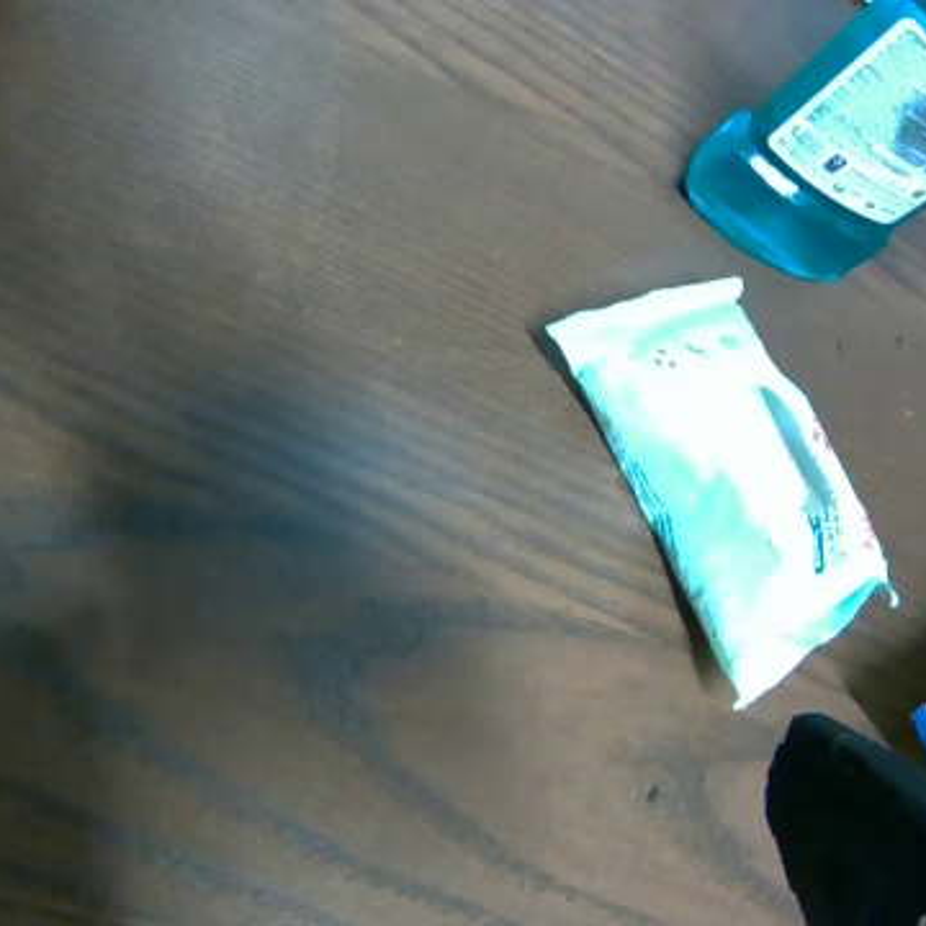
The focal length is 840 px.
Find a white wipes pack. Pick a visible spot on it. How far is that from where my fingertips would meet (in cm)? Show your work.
Where the fingertips would meet: at (356, 760), depth ~ 9.5 cm
White wipes pack: at (724, 451), depth ~ 23.8 cm
Ahead = object depth - fingertip depth = 23.8 - 9.5 = 14.3 cm
Right of the fingertips ~ 10.3 cm
Down from the fingertips ~ -3.8 cm
Straight-line distance = sqrt(ahead**2 + right**2 + down**2) = sqrt(14.3**2 + 10.3**2 + (-3.8)**2) = 18.0 cm
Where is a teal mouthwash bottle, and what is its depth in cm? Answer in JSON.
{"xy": [819, 168], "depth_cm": 28.4}
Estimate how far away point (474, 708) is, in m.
0.217
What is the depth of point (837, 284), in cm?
33.8
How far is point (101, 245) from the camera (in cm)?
21.9
